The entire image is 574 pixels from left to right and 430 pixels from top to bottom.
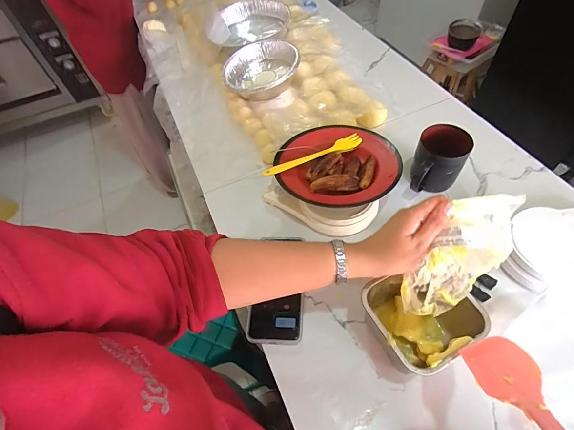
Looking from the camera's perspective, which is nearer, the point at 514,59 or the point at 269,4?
the point at 269,4

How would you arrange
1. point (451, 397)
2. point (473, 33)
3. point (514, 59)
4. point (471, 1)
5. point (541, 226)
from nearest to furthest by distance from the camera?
point (451, 397) → point (541, 226) → point (514, 59) → point (473, 33) → point (471, 1)

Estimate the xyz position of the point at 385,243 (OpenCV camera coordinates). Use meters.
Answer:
(0.107, 0.030, 0.352)

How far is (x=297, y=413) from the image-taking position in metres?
0.426

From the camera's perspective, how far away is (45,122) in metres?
1.998

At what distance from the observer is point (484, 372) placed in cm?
29.8

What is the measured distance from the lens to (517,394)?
26.2 centimetres

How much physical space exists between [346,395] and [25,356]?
375 mm

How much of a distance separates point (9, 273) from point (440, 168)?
54.5 centimetres

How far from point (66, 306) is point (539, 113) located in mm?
1548

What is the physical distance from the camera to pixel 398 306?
1.535 ft

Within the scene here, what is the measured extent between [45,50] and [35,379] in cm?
219.2

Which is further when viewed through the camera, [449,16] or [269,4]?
[449,16]

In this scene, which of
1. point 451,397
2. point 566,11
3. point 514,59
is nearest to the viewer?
point 451,397

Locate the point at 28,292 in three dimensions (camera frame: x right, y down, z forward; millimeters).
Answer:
(-149, 45, 190)

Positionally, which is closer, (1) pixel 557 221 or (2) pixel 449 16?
(1) pixel 557 221

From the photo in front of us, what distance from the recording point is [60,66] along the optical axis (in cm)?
174.4

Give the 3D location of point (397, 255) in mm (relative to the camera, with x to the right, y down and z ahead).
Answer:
(117, 43, 343)

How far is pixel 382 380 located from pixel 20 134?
97.49 inches

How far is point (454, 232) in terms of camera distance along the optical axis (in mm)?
338

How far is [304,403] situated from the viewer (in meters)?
0.430

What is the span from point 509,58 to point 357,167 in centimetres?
109.6

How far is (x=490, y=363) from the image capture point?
0.303 meters
